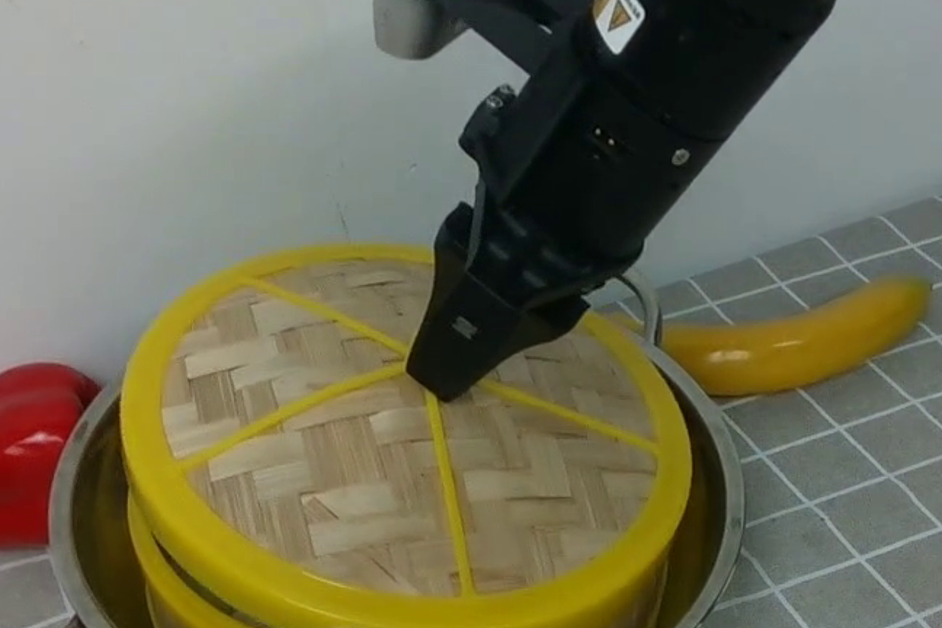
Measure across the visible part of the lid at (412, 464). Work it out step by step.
Actual size ≈ 21.4 cm
Edges: (130, 359), (662, 557)
Size in pixels = sqrt((662 - 130)^2 + (557 - 359)^2) = 568 px
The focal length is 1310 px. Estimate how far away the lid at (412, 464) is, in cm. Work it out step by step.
Distance from the camera = focal length * actual size / size in pixels = 1310 * 21.4 / 568 = 49.4 cm
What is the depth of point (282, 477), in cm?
46.6
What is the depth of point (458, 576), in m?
0.447
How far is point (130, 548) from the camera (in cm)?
51.3
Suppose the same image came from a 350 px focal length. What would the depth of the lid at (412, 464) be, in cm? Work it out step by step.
Distance from the camera = focal length * actual size / size in pixels = 350 * 21.4 / 568 = 13.2 cm
